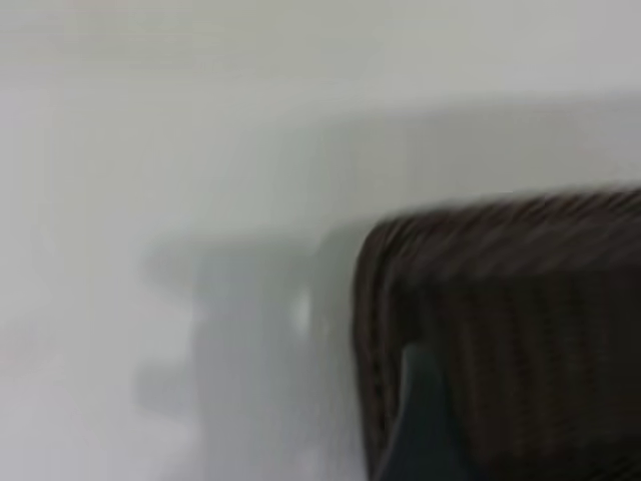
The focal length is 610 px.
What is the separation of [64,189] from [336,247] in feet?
0.528

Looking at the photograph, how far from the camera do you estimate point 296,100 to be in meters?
0.377

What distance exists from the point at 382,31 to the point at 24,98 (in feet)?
0.709

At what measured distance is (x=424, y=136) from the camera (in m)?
0.387

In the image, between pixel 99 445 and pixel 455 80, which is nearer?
pixel 99 445

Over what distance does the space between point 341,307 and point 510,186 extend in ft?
0.437

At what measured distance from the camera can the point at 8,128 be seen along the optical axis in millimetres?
354

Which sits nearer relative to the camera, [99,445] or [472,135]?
[99,445]

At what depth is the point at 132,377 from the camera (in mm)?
355

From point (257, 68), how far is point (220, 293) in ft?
0.453

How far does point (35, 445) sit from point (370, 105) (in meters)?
0.277

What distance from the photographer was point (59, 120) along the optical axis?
1.174 ft

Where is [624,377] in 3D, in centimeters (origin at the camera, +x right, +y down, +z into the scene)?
(18.4, 8.0, 38.4)

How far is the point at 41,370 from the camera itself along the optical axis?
0.348 metres

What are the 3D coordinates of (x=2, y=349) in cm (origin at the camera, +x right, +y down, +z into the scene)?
(-18.1, 5.7, 34.6)

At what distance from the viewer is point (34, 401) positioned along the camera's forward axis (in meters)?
0.347

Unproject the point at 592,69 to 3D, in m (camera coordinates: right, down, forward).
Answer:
(0.173, -0.117, 0.405)

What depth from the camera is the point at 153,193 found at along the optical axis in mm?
363

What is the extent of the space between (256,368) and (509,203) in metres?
0.177

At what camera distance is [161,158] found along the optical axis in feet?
1.196
